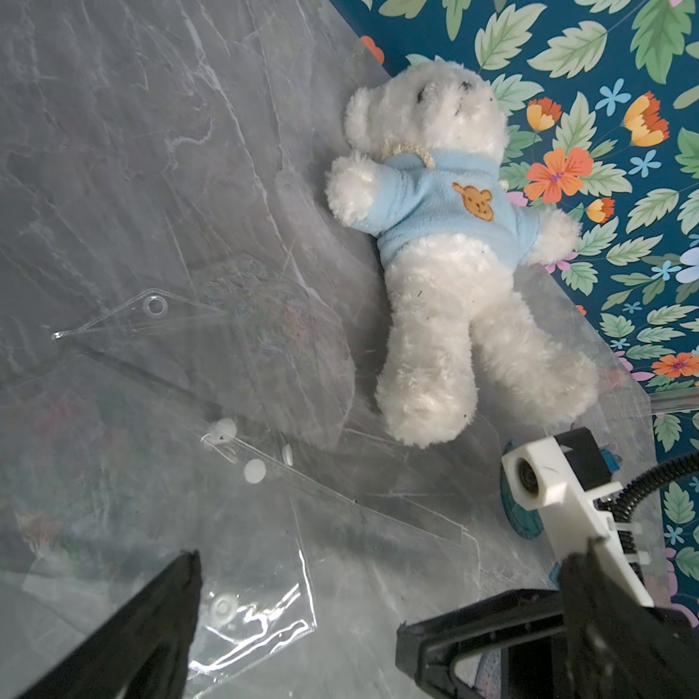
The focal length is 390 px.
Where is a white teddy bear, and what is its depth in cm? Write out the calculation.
Location: (455, 239)
Endpoints: (417, 65), (494, 380)
Apparent size = √((494 − 417)² + (380 − 65)²) = 324 px
True size ≈ 24.5 cm
Depth = focal length × true size ÷ apparent size = 390 × 24.5 ÷ 324 = 29.5 cm
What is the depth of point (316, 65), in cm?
34.4
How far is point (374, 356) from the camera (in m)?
0.316
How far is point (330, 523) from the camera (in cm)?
25.8
